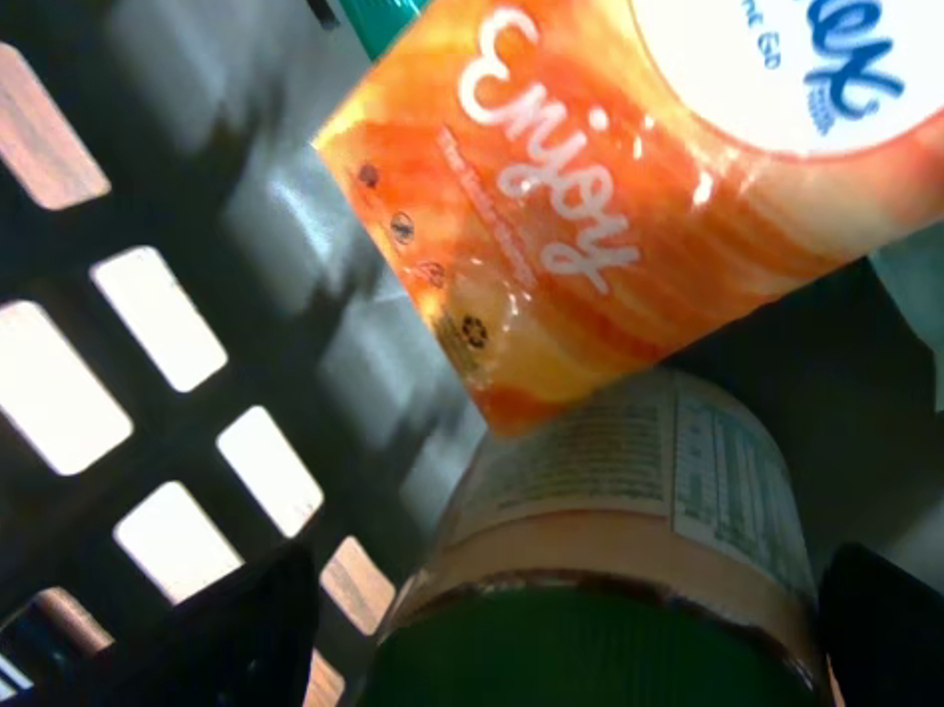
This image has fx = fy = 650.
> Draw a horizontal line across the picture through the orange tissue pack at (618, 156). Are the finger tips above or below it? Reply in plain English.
In the picture, the finger tips are below the orange tissue pack at (618, 156).
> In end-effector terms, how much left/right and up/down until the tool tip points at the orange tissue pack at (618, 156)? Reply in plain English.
0.7 cm to the right and 6.0 cm up in the gripper frame.
